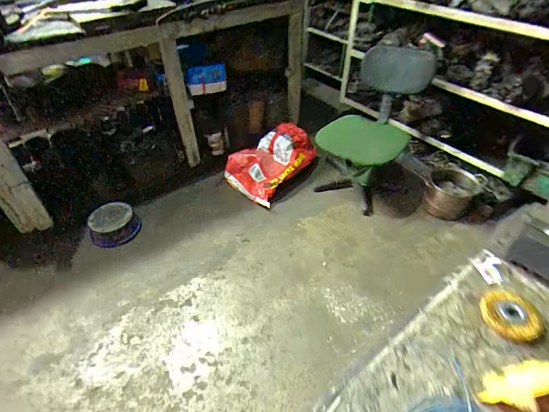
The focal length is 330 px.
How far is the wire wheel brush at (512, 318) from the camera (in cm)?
63.9
